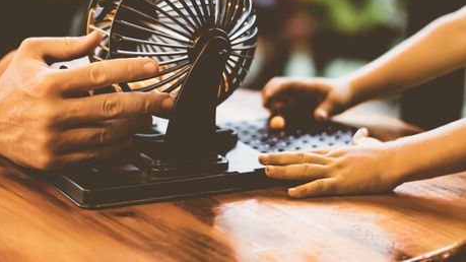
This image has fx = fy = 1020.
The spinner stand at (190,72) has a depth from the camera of 0.898 m.
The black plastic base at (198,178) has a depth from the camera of 0.911 m.
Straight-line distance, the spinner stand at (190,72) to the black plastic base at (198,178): 0.096 m.
